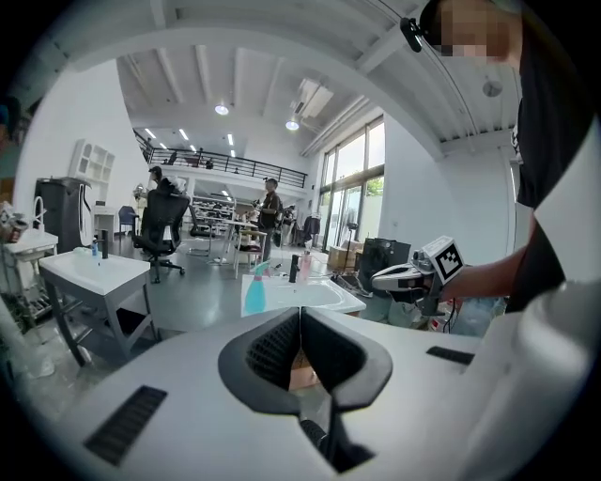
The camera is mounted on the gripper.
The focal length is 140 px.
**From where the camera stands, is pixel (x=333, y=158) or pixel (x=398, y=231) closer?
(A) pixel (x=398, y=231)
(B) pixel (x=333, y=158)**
A

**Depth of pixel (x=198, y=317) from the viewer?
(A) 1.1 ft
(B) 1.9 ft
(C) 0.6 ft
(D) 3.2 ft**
D

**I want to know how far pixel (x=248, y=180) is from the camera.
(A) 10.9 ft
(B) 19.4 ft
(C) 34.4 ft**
B

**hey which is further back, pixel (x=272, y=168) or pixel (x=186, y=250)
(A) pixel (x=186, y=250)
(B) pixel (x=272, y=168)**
B

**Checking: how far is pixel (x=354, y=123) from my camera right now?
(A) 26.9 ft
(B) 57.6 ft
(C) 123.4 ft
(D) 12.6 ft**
D

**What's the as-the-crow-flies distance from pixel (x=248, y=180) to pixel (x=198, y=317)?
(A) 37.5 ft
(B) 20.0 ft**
B

